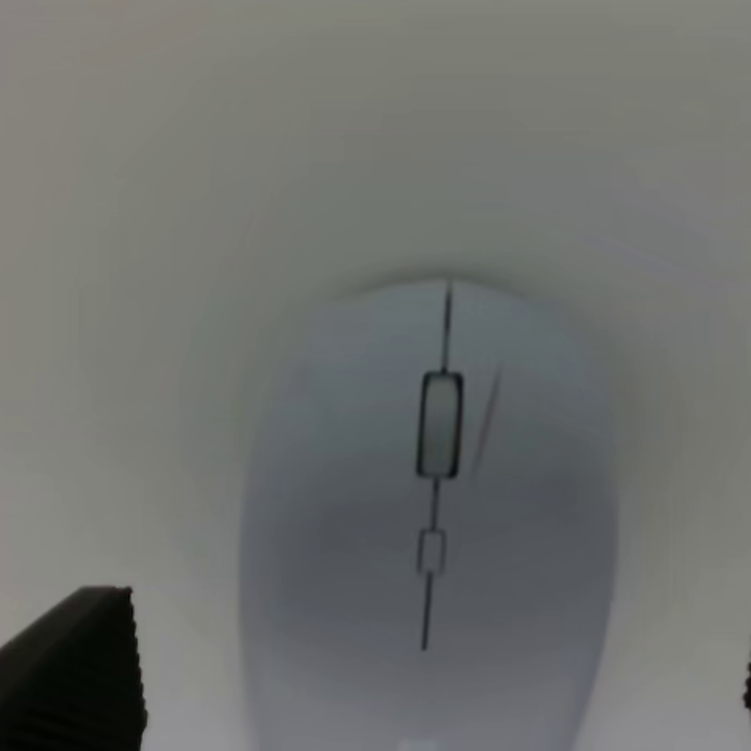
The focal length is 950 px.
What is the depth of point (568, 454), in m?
0.166
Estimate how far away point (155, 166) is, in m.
0.154
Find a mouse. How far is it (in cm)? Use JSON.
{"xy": [429, 535], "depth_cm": 16.6}
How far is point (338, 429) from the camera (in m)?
0.162
